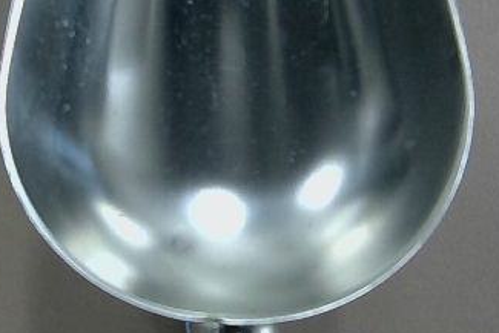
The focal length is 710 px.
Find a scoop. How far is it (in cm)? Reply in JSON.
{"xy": [237, 105], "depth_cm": 15.4}
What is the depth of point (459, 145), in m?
0.139
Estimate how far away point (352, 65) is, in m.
0.155
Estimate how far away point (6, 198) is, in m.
0.228
